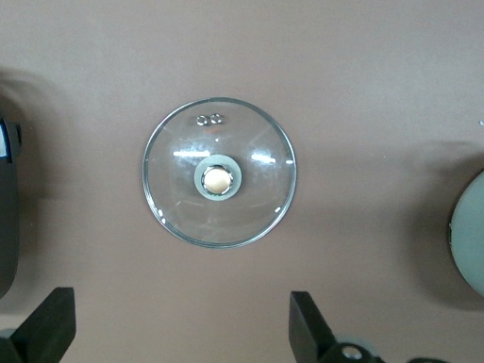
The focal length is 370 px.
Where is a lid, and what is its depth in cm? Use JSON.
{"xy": [220, 173], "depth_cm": 51.9}
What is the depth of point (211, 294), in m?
0.607
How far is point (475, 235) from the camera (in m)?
0.505
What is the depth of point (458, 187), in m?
0.566
